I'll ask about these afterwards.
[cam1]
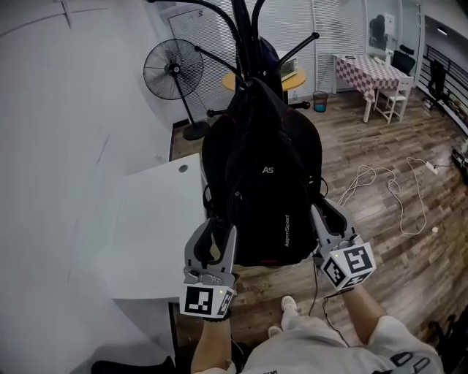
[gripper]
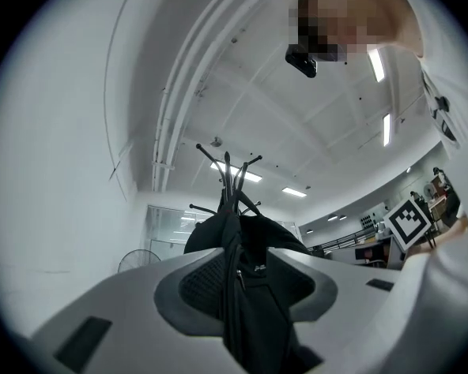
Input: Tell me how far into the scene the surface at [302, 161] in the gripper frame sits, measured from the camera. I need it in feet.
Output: 11.6 ft.
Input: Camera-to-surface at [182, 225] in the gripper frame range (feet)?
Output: 8.9 ft.
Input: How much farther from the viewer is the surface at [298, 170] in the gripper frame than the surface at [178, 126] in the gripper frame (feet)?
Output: 8.1 ft.
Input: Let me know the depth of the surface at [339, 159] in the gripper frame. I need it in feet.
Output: 11.0 ft.
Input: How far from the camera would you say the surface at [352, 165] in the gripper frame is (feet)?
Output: 10.0 ft.
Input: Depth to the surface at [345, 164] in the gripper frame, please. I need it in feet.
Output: 10.7 ft.
